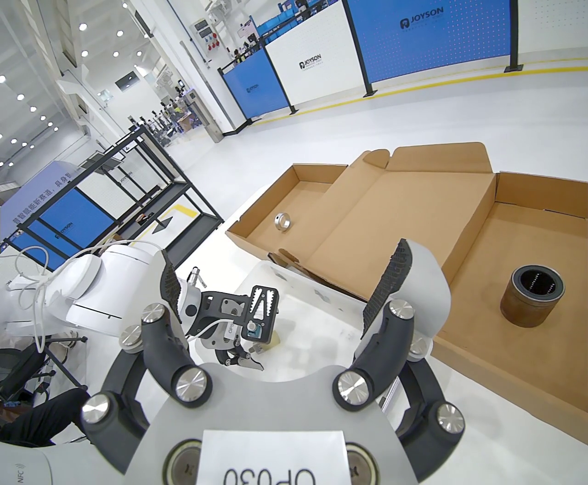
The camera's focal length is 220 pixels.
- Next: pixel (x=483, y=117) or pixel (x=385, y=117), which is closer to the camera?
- Pixel (x=483, y=117).
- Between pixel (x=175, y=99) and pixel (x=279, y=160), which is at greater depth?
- Pixel (x=175, y=99).
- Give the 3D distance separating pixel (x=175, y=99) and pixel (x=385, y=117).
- Approx. 4.27 metres.
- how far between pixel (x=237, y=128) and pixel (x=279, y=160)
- Approx. 2.34 metres.
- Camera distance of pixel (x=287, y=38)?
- Approx. 2.82 metres.
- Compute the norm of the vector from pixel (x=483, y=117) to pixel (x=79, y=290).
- Approx. 2.34 metres.
